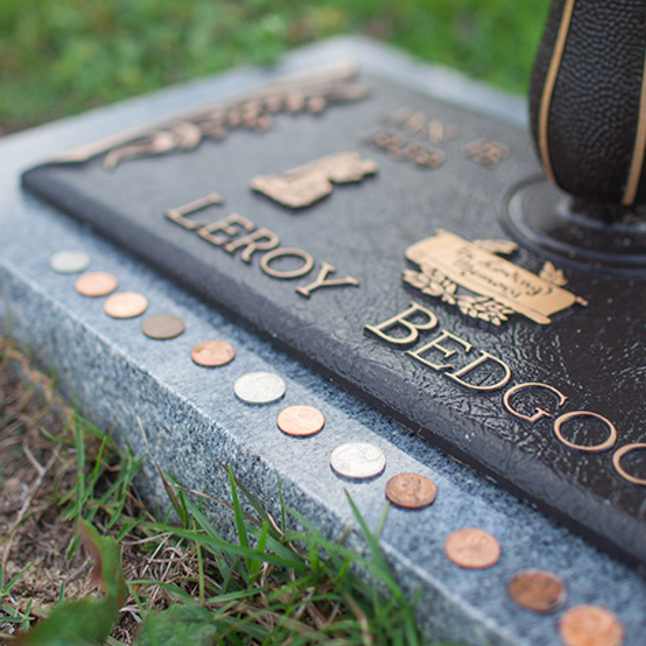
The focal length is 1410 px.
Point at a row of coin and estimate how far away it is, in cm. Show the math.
Position in the image: (358, 465)
Edges: (59, 251), (620, 645)
Apparent span = sqrt((620 - 59)**2 + (645 - 251)**2) = 686 px
Real span ~ 24.1 cm
Distance from the camera = focal length * real span / apparent span = 1410 * 24.1 / 686 = 49.5 cm
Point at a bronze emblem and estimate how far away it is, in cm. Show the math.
Position in the image: (230, 116)
Edges: (55, 160), (358, 81)
Apparent span = sqrt((358 - 55)**2 + (160 - 81)**2) = 313 px
Real span ~ 16.2 cm
Distance from the camera = focal length * real span / apparent span = 1410 * 16.2 / 313 = 73.0 cm
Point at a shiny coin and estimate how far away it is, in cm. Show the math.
Position in the image: (592, 631)
Edges: (560, 622), (622, 639)
Apparent span = sqrt((622 - 560)**2 + (639 - 622)**2) = 64 px
Real span ~ 2.0 cm
Distance from the camera = focal length * real span / apparent span = 1410 * 2.0 / 64 = 44.1 cm
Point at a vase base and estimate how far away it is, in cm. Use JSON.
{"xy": [611, 231], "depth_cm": 61.5}
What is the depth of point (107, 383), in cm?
57.9
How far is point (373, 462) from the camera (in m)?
0.511
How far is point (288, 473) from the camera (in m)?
0.507
